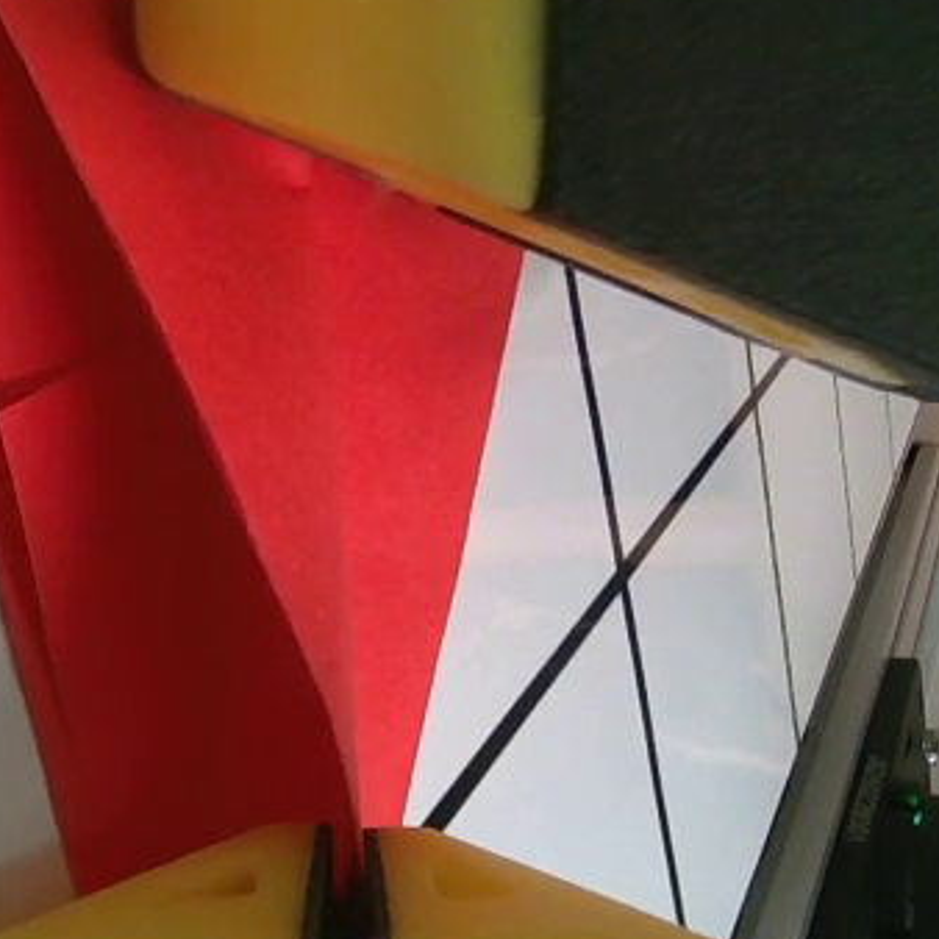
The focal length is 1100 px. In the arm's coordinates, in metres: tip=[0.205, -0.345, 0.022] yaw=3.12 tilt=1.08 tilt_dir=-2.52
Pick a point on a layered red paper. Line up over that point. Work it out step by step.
Layered red paper: pixel (220, 356)
Spot straight below the gripper: (347, 876)
Offset right in the image ≈ -0.006 m
Offset up in the image ≈ 0.046 m
Image right, in the arm's axes = (cos(yaw), sin(yaw)) = (cos(3.12), sin(3.12)) = (-1.000, 0.022)
Image up, in the arm's axes = (-sin(yaw), cos(yaw)) = (-0.022, -1.000)
Move = offset right · image right + offset up · image up = -0.006 · (-1.000, 0.022) + 0.046 · (-0.022, -1.000) = (0.005, -0.046) m
New position = tip + move = (0.205, -0.345) + (0.005, -0.046) = (0.210, -0.391) m
Length of the move = √(0.005² + (-0.046)²) = 0.046 m
Already lined up (within 0.02 m)? 0.046 ≥ 0.02, so no
